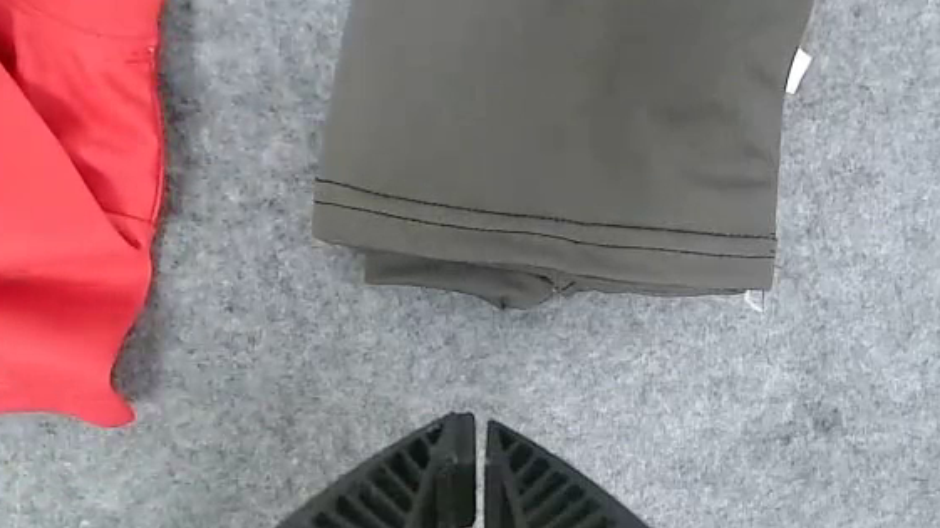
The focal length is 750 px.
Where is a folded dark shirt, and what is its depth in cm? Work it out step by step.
Position in the image: (563, 79)
Opposite edges: (330, 109), (781, 109)
Size in the image = 781 - 330 = 451 px
Physical size: about 14.8 cm
Distance = focal length * physical size / size in the image = 750 * 14.8 / 451 = 24.6 cm
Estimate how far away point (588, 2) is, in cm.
25.1
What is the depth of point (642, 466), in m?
0.302
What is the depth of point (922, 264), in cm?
31.6
